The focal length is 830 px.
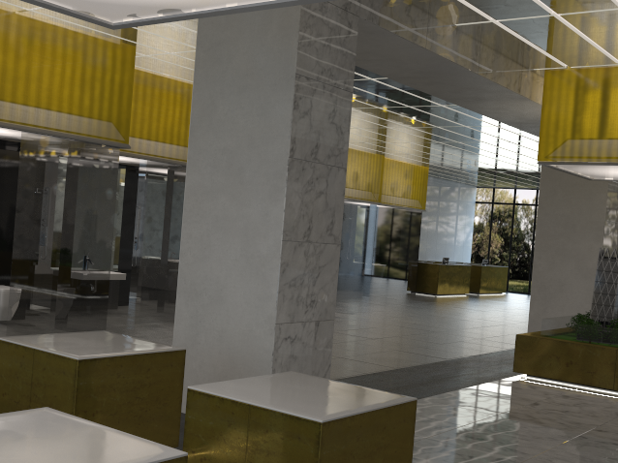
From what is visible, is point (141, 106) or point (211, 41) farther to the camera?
point (141, 106)

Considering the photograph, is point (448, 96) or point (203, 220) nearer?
point (203, 220)

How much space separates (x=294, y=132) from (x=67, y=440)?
236 inches

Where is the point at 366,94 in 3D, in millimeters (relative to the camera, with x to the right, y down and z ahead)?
(1340, -3291, 20300)

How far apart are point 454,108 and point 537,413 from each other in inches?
398

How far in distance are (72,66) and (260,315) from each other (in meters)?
7.25

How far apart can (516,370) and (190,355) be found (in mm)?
8356

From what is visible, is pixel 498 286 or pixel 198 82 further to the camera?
pixel 498 286

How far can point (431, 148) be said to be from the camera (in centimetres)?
3135

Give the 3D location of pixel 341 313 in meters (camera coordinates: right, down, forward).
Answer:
(0.96, 2.60, 26.72)

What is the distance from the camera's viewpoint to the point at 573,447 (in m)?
11.3

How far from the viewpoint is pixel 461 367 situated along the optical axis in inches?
688

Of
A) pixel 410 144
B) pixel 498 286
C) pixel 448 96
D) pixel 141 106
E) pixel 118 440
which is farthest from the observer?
pixel 498 286

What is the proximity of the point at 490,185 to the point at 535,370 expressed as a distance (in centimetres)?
3256

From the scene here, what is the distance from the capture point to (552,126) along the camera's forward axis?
16362mm

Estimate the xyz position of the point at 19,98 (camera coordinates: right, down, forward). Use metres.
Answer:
(-5.01, -2.33, 13.84)

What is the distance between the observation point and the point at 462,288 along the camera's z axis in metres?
42.0

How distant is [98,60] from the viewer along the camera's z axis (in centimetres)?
1533

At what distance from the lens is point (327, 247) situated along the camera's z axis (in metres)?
10.8

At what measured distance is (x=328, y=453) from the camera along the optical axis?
6.09m

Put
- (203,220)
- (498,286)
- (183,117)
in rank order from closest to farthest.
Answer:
(203,220) < (183,117) < (498,286)

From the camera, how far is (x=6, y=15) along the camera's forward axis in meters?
13.5

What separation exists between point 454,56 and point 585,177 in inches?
252
